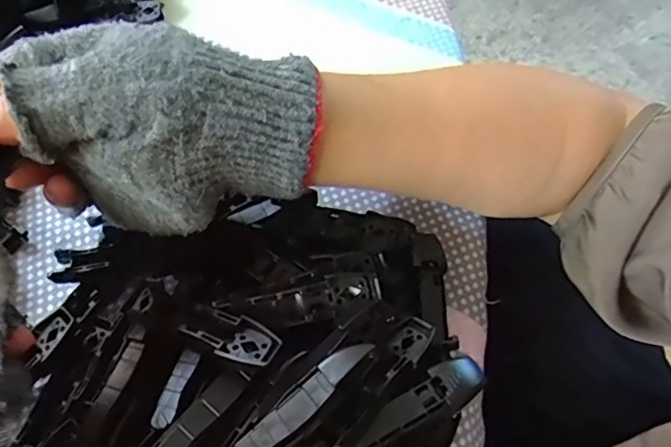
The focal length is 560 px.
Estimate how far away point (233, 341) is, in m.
0.214
